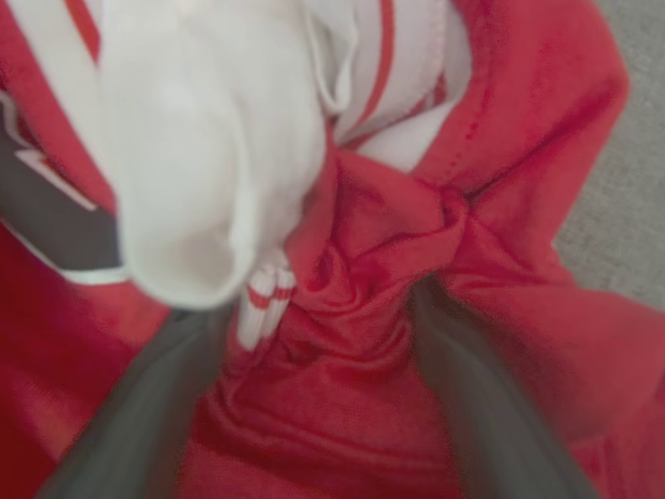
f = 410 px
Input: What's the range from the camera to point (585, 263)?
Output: It's 9.8 cm away.
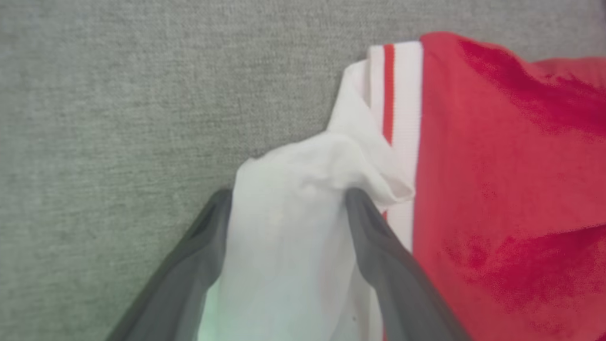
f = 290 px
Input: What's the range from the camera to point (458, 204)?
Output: It's 11.4 cm away.
